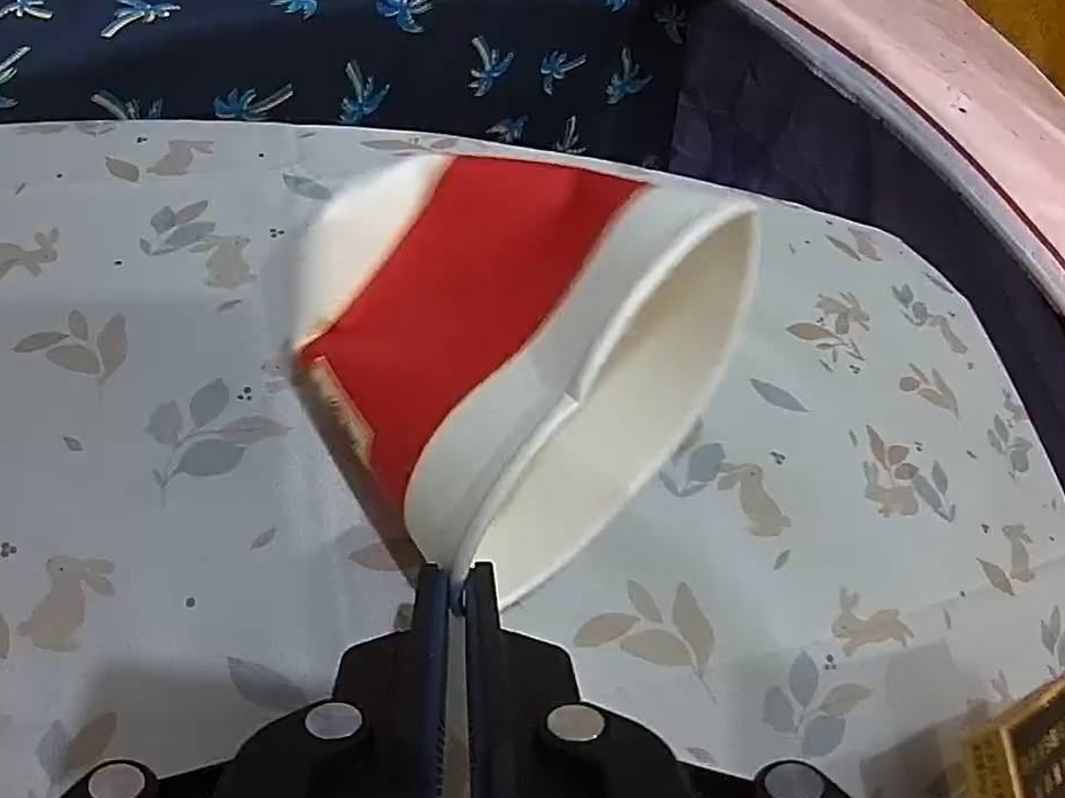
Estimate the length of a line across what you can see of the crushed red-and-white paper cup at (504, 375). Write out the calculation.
Actual span: about 9.0 cm
Endpoints: (291, 340), (705, 408)
Span in the image = sqrt((705 - 291)^2 + (408 - 340)^2) = 420 px
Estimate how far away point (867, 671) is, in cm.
15.0
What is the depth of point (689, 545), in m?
0.163
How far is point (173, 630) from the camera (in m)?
0.131
